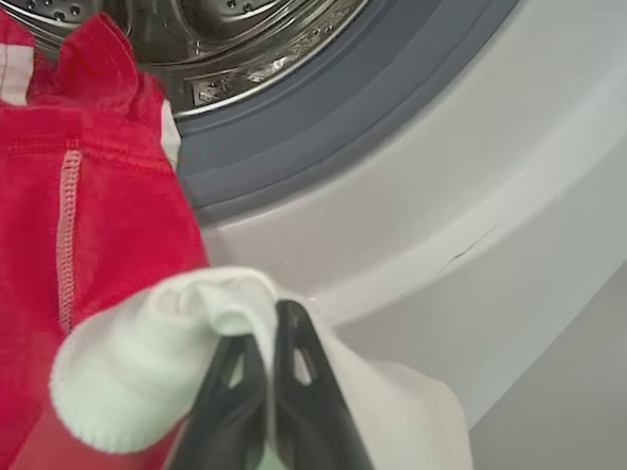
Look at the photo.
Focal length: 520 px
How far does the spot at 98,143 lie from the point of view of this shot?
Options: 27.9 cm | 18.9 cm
18.9 cm

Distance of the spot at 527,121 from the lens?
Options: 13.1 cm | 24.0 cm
24.0 cm

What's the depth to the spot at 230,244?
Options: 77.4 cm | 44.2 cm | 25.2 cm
25.2 cm

